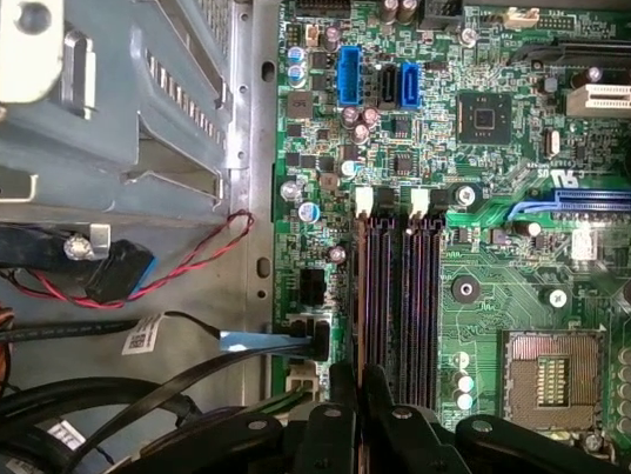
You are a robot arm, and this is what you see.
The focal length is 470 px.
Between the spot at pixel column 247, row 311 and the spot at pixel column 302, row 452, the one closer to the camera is the spot at pixel column 302, row 452.
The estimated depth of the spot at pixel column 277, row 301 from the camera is 19.2 cm.
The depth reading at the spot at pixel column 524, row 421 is 19.2 cm.
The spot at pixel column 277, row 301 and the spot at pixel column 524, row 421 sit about 11.5 cm from each other.
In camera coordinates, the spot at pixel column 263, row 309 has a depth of 20.1 cm.
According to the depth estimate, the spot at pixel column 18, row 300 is 20.1 cm from the camera.
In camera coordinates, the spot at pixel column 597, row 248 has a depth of 19.5 cm.
